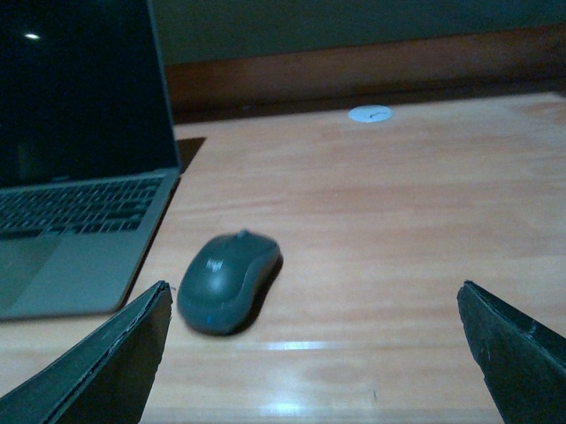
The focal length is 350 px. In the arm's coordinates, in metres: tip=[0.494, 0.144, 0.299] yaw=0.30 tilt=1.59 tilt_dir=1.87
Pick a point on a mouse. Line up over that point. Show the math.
Mouse: at (228, 281)
Spot straight below the gripper: below the image
Offset right in the image ≈ -0.054 m
Offset up in the image ≈ 0.106 m
Image right, in the arm's axes = (cos(yaw), sin(yaw)) = (cos(0.30), sin(0.30)) = (0.955, 0.296)
Image up, in the arm's axes = (-sin(yaw), cos(yaw)) = (-0.296, 0.955)
Move = offset right × image right + offset up × image up = -0.054 × (0.955, 0.296) + 0.106 × (-0.296, 0.955) = (-0.083, 0.085) m
Goal = tip + move = (0.494, 0.144) + (-0.083, 0.085) = (0.411, 0.229) m
Length of the move = √((-0.083)² + 0.085²) = 0.119 m
Lined up before the move (within 0.02 m)? 0.119 ≥ 0.02, so no
